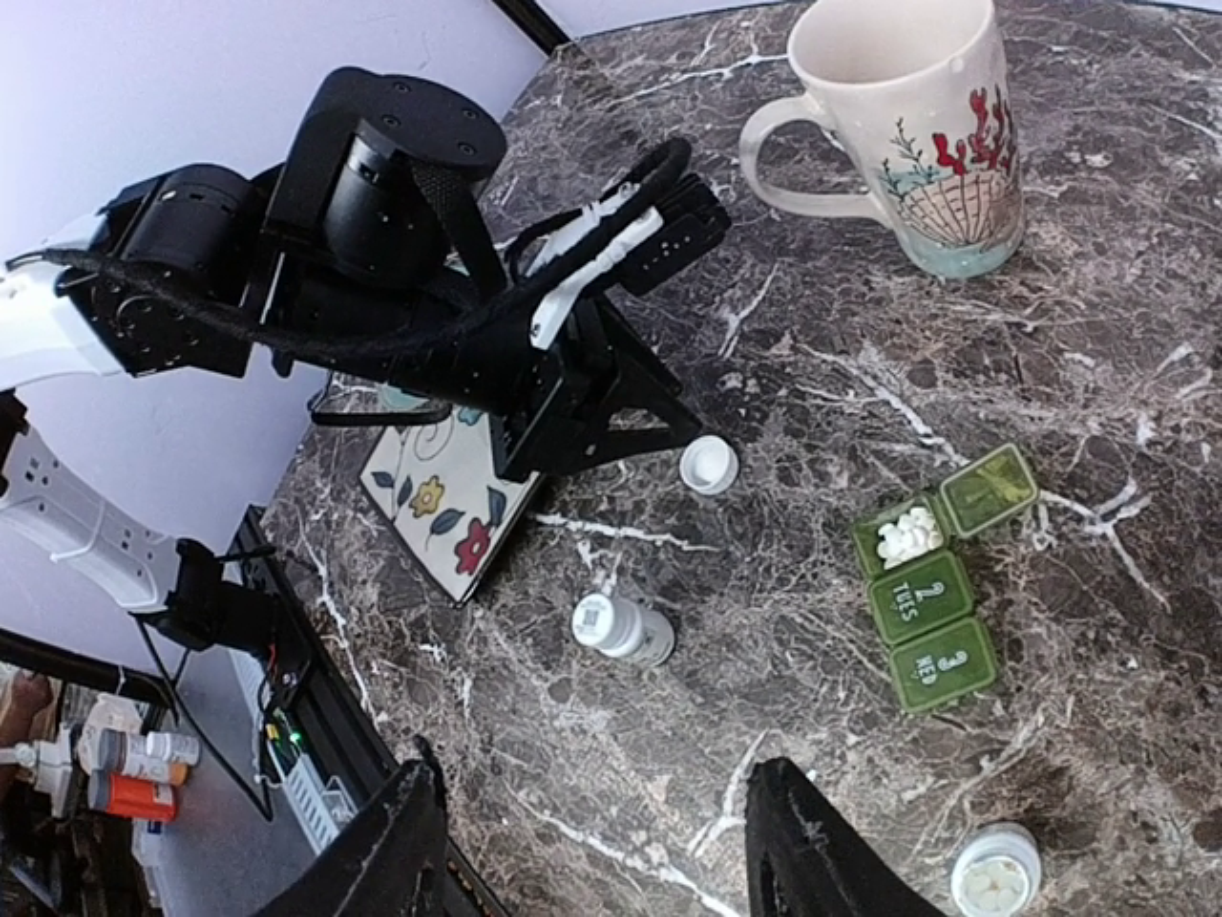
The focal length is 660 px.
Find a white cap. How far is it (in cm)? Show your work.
Location: (711, 463)
Edge pixels: (693, 490), (725, 442)
Apparent span = sqrt((725 - 693)**2 + (490 - 442)**2) = 58 px
Physical span ~ 3.1 cm
Depth = focal length * physical span / apparent span = 660 * 3.1 / 58 = 35.3 cm
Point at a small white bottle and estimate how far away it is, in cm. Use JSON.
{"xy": [625, 631], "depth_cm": 29.9}
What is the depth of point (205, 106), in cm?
55.0
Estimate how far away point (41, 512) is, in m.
0.334
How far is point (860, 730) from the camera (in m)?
0.251
